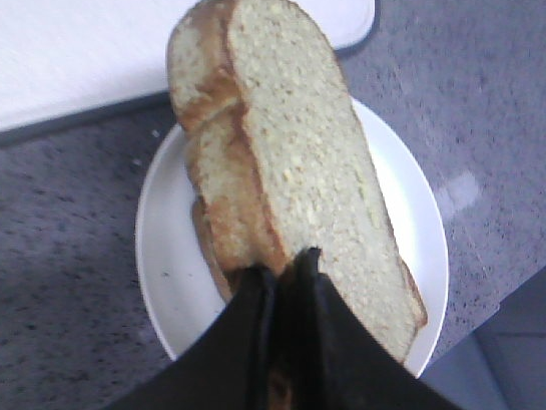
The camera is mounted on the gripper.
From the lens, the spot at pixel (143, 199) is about 22.7 centimetres away.
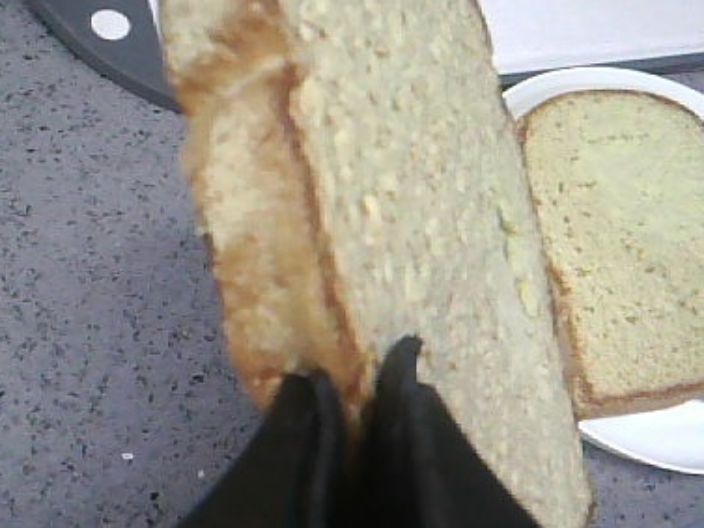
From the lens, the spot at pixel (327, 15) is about 13.5 centimetres away.
